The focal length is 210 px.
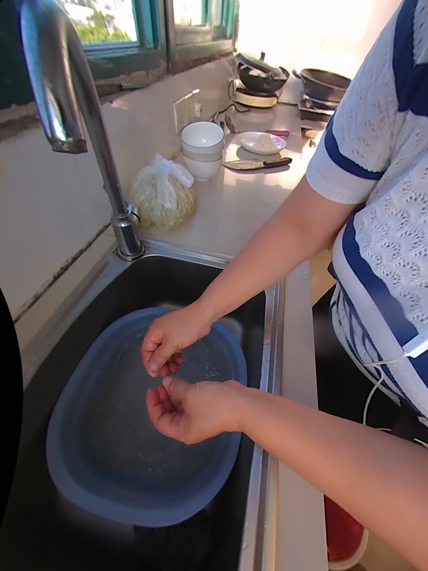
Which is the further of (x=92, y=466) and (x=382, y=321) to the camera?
(x=92, y=466)

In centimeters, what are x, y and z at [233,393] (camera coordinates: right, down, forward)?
(2.3, 12.4, 23.8)

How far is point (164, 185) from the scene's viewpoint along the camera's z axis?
0.427m

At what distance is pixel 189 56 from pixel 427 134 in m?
0.987

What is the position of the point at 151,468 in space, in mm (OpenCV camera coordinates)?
(-104, 308, 352)

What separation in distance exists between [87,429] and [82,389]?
0.067 m

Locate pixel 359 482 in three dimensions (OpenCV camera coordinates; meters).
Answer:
(0.120, 0.163, 0.168)

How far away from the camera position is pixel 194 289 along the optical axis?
1.689 feet

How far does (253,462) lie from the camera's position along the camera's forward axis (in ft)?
0.836

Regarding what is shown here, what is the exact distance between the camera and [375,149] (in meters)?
0.182

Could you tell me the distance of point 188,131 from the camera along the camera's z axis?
0.577m

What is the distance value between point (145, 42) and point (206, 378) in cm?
95.8

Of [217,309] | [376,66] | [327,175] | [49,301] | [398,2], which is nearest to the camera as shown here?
[376,66]

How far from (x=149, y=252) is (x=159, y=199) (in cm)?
12.2

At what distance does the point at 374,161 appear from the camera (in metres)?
0.190

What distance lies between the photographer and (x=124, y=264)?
1.435ft

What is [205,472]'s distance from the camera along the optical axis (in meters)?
0.326

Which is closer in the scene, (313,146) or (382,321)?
(382,321)

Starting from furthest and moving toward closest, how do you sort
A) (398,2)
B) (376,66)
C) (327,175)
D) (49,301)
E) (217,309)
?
1. (398,2)
2. (49,301)
3. (217,309)
4. (327,175)
5. (376,66)

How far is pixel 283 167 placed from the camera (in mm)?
762

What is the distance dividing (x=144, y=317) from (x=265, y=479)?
0.348 m

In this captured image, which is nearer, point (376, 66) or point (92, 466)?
point (376, 66)

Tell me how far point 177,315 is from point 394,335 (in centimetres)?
24.8
